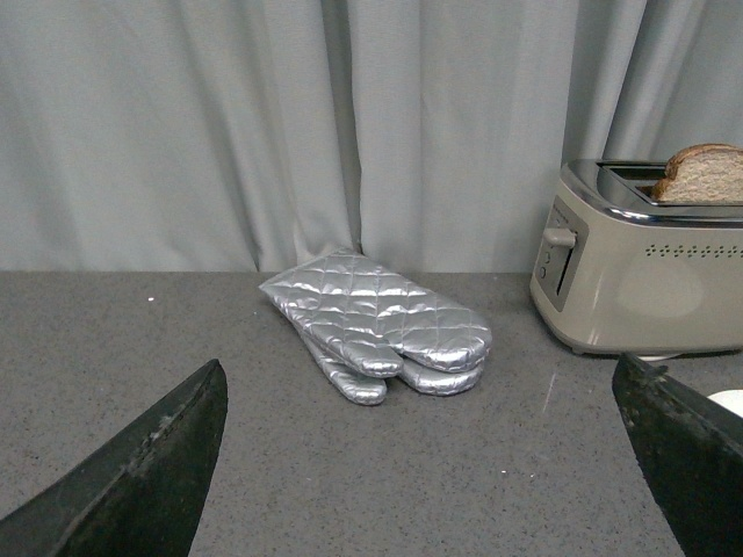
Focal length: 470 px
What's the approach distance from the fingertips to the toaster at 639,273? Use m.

0.325

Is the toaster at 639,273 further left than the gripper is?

no

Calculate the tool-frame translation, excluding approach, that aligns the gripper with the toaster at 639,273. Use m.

right 0.259 / down 0.153

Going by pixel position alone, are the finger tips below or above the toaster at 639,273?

below

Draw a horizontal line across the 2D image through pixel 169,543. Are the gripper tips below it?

no

